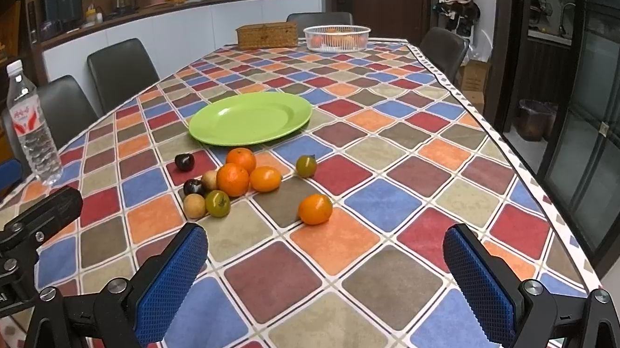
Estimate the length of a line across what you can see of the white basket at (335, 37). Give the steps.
Real span ≈ 23.0 cm
Edges: (306, 39), (368, 39)
Span in pixels = 368 - 306 = 62 px
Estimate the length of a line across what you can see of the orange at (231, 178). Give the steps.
Real span ≈ 4.0 cm
Edges: (218, 169), (247, 189)
Span in pixels = sqrt((247 - 218)^2 + (189 - 169)^2) = 35 px
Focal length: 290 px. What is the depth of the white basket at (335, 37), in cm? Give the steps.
Depth = focal length * real span / span in pixels = 290 * 23.0 / 62 = 107.6 cm
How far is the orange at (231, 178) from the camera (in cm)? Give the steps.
Depth = focal length * real span / span in pixels = 290 * 4.0 / 35 = 33.1 cm
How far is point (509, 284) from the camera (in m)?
0.064
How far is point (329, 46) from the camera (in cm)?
101.7
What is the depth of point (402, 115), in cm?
52.0
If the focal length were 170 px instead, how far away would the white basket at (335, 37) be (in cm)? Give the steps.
Depth = focal length * real span / span in pixels = 170 * 23.0 / 62 = 63.1 cm
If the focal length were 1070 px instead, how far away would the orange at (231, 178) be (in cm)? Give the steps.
Depth = focal length * real span / span in pixels = 1070 * 4.0 / 35 = 122.3 cm
